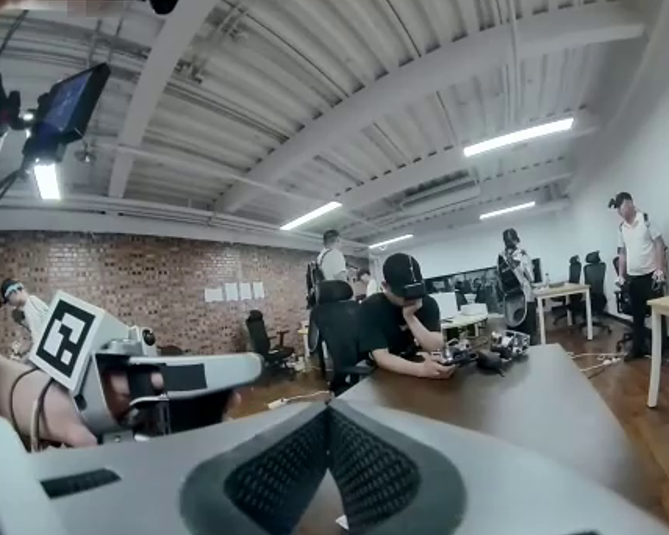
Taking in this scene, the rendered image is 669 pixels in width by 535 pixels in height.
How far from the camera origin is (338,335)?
1541mm

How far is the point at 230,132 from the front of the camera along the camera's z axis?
7.400 feet

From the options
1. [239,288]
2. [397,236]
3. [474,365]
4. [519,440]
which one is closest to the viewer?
[519,440]

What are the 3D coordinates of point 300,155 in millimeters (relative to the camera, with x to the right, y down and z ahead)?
(-355, -1216, 2436)

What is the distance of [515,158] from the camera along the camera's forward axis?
10.753 ft

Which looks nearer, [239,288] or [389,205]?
[239,288]

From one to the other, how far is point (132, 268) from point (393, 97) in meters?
3.645

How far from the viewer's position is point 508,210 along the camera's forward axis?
13.806 ft

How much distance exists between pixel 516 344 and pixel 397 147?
2.935 metres

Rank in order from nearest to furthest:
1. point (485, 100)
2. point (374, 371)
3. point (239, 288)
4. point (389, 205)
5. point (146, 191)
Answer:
point (374, 371) → point (485, 100) → point (146, 191) → point (239, 288) → point (389, 205)

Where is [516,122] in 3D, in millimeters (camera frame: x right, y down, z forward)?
(2302, -1872, 2355)

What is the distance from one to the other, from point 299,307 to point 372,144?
3457 millimetres

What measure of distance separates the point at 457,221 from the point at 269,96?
4.562 m

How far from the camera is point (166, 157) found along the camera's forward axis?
1800 mm

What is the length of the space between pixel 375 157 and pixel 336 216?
1.791 m

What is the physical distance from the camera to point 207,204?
3.644 meters

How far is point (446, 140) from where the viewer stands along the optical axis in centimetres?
286.0

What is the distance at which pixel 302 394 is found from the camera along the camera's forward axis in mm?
2728

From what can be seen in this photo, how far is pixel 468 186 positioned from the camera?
11.984ft

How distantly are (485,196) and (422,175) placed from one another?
1838mm

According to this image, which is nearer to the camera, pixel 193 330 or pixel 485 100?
pixel 485 100

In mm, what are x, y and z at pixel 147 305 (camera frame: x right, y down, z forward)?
(-2565, 486, 2683)

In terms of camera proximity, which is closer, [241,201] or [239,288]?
[241,201]
